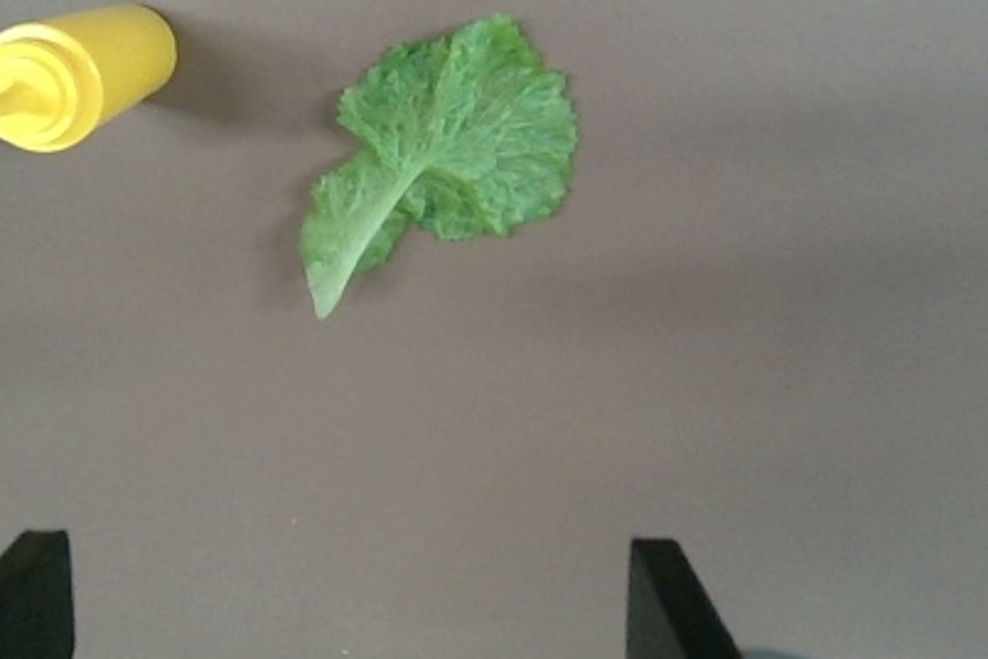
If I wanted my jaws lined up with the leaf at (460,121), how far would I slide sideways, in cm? 3.4cm to the right
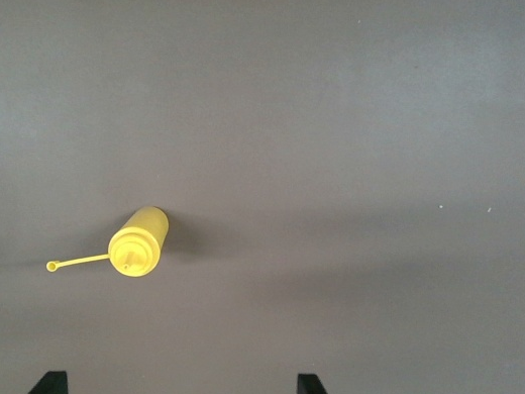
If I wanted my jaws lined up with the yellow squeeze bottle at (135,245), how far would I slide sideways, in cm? 5.5cm to the left
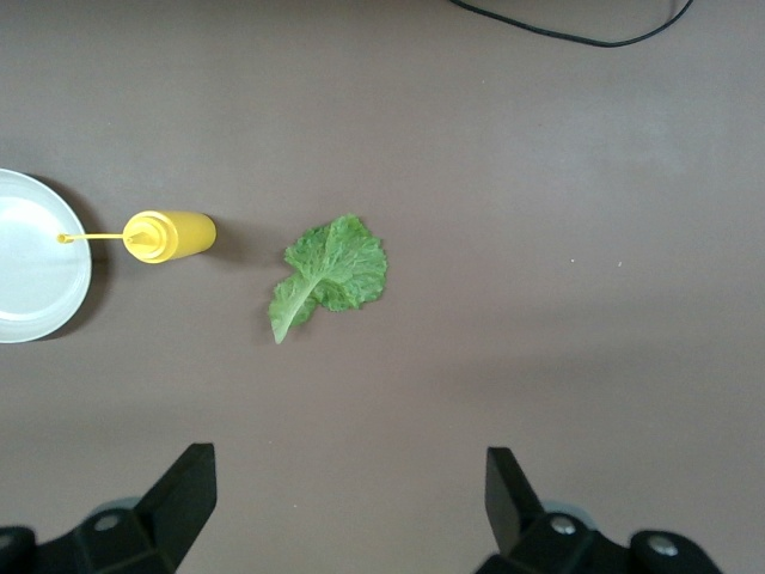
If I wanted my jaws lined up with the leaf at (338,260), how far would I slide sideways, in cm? 4.1cm to the left
